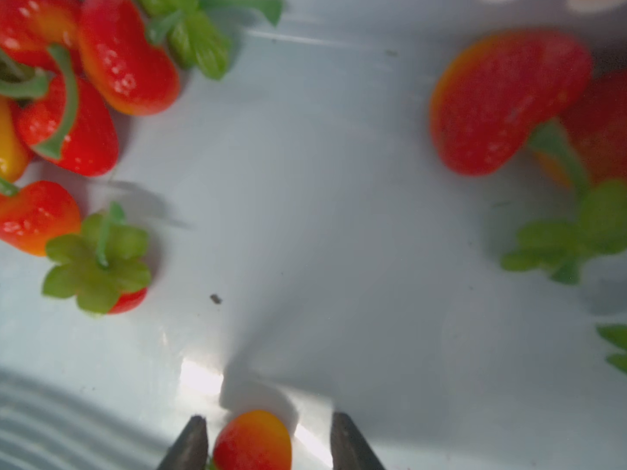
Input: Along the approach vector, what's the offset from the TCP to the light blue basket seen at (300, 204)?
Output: 0.7in
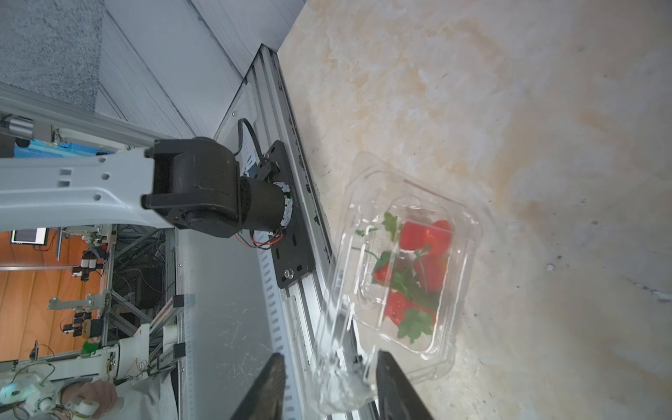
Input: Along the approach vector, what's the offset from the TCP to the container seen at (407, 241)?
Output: 4.3in
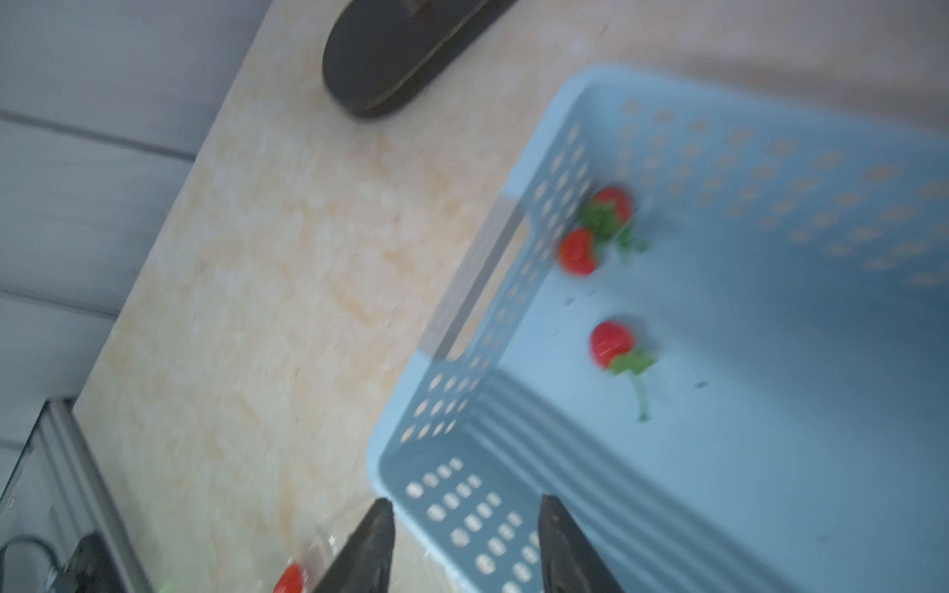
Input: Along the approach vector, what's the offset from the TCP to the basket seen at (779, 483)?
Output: 1.9in
